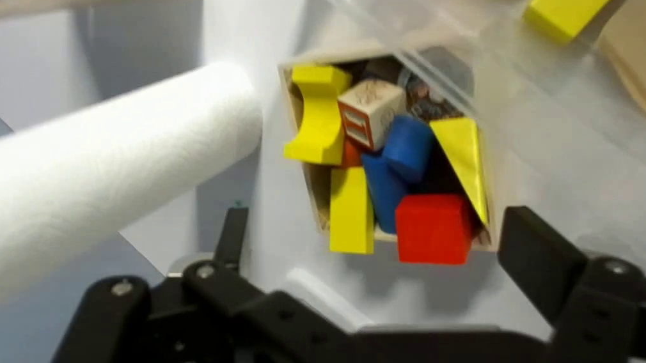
How far does the upright-looking yellow block at pixel (352, 209) extend at its longest, in cm?

6.1 centimetres

To pick up the upright-looking yellow block at pixel (352, 209), how wide is it across, in cm?

3.1 centimetres

